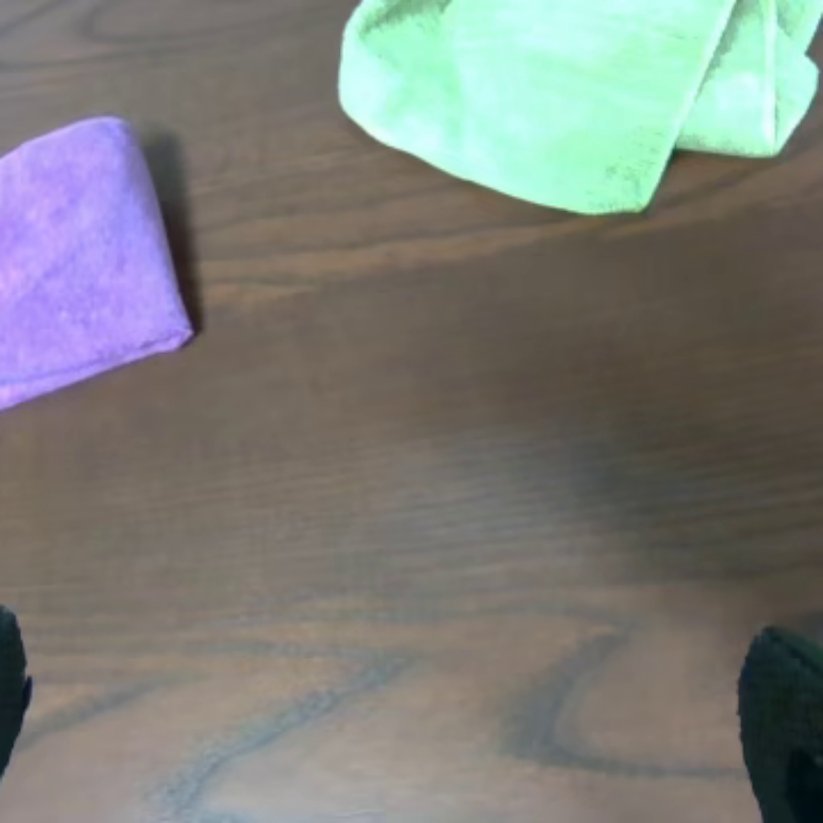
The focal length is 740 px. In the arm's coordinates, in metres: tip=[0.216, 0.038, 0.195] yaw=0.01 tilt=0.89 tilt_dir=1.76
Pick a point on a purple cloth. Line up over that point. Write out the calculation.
Purple cloth: pixel (37, 282)
Spot straight below the gripper: (500, 731)
Error right in the image ≈ -0.212 m
Error up in the image ≈ 0.202 m
Image right, in the arm's axes = (cos(yaw), sin(yaw)) = (cos(0.01), sin(0.01)) = (1.000, 0.010)
Image up, in the arm's axes = (-sin(yaw), cos(yaw)) = (-0.010, 1.000)
Move = error right × image right + error up × image up = -0.212 × (1.000, 0.010) + 0.202 × (-0.010, 1.000) = (-0.214, 0.200) m
Goal = tip + move = (0.216, 0.038) + (-0.214, 0.200) = (0.002, 0.238) m
Length of the move = √((-0.214)² + 0.200²) = 0.293 m
Lined up before the move (within 0.02 m)? 0.293 ≥ 0.02, so no
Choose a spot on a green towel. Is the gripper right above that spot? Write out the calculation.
Green towel: pixel (547, 94)
Spot straight below the gripper: (500, 731)
Error right in the image ≈ 0.042 m
Error up in the image ≈ 0.284 m
Image right, in the arm's axes = (cos(yaw), sin(yaw)) = (cos(0.01), sin(0.01)) = (1.000, 0.010)
Image up, in the arm's axes = (-sin(yaw), cos(yaw)) = (-0.010, 1.000)
Move = error right × image right + error up × image up = 0.042 × (1.000, 0.010) + 0.284 × (-0.010, 1.000) = (0.039, 0.284) m
Goal = tip + move = (0.216, 0.038) + (0.039, 0.284) = (0.255, 0.322) m
Length of the move = √(0.039² + 0.284²) = 0.287 m
Lined up (within 0.02 m)? 0.287 ≥ 0.02, so no
